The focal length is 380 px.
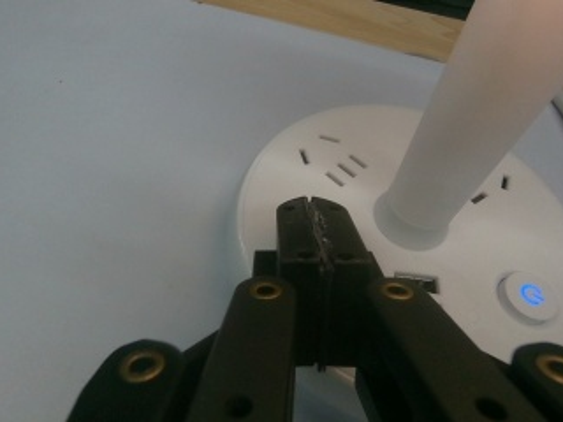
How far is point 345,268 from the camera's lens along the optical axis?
2.98 inches

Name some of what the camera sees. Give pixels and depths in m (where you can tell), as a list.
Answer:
- USB port (431, 283)
- glowing blue power button (533, 292): 0.113 m

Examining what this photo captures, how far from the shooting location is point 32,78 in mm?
194

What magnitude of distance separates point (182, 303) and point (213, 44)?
15.8 centimetres

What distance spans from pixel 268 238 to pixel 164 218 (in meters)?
0.056

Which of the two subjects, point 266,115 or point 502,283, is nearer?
point 502,283

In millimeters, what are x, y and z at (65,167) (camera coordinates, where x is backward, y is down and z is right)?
(-163, -19, -94)

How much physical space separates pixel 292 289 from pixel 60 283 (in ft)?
0.339

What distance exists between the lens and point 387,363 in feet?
0.205

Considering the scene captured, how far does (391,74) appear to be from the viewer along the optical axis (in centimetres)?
22.1

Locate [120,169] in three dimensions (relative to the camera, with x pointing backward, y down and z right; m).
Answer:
(-0.165, -0.018, -0.071)

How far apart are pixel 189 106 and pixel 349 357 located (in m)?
0.153

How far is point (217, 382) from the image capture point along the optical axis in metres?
0.051

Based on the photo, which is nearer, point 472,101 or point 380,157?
point 472,101

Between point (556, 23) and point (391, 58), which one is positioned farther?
point (391, 58)

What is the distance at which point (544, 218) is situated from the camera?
0.131 meters

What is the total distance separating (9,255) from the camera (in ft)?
0.454

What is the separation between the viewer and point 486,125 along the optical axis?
8.1 cm
